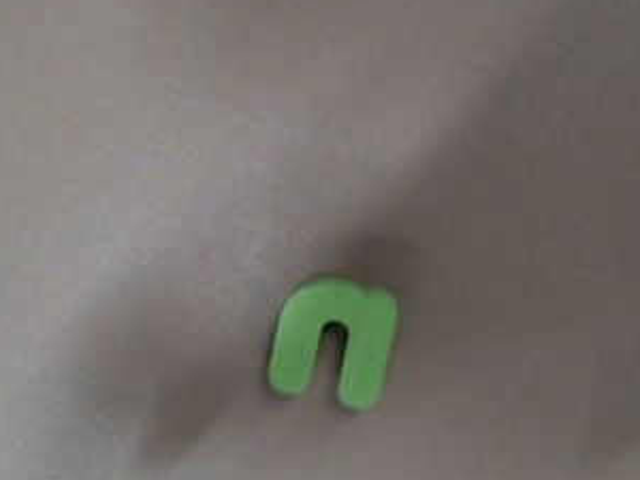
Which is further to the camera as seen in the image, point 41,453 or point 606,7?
point 41,453

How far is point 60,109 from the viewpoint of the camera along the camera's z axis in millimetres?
175

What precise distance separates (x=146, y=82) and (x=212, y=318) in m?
0.052

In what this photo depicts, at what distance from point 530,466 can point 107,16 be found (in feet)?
0.428

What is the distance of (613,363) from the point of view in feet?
0.568

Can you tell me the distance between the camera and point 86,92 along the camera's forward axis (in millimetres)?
174

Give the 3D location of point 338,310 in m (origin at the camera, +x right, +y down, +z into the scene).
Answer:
(0.004, 0.014, 0.169)

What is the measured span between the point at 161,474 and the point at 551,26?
0.127 meters

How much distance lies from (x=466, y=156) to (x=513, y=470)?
0.225 ft

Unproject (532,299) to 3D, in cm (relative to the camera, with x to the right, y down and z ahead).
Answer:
(4.5, 1.3, 17.3)

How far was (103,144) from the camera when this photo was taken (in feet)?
0.575

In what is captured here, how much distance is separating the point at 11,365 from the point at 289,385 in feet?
0.203

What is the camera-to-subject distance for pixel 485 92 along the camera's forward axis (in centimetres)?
16.7

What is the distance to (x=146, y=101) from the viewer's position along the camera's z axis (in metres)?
0.173

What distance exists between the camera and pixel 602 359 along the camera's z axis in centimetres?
17.3

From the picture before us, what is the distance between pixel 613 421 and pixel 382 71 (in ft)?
0.292

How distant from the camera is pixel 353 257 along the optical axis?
0.572 ft

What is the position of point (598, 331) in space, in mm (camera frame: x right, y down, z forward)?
(59, 19, 172)

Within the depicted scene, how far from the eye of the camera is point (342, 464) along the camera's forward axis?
7.12 inches
